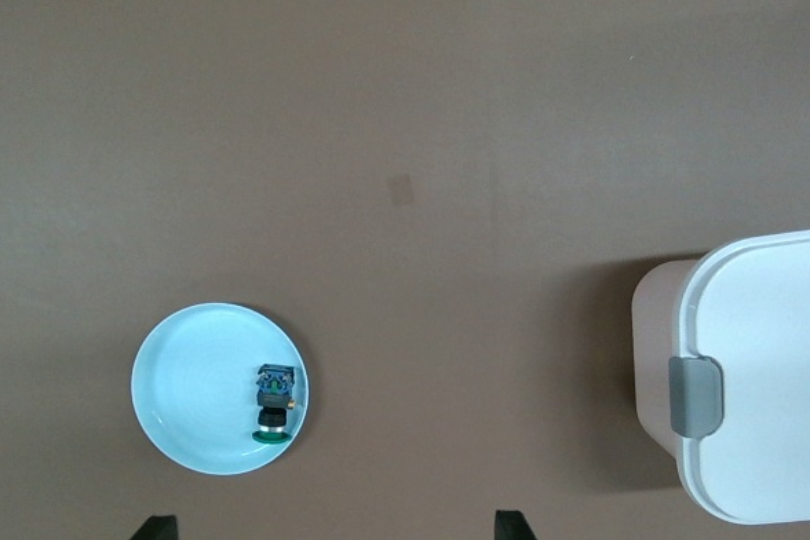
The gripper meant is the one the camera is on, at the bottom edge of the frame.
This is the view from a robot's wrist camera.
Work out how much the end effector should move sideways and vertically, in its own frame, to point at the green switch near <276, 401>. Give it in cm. 8.9 centimetres left / 5.3 centimetres down
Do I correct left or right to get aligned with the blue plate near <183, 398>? Left
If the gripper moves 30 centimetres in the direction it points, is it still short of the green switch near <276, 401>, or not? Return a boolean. True
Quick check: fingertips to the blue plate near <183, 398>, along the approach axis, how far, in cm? Around 39.9 centimetres
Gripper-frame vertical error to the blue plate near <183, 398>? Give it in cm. 5.7 centimetres down
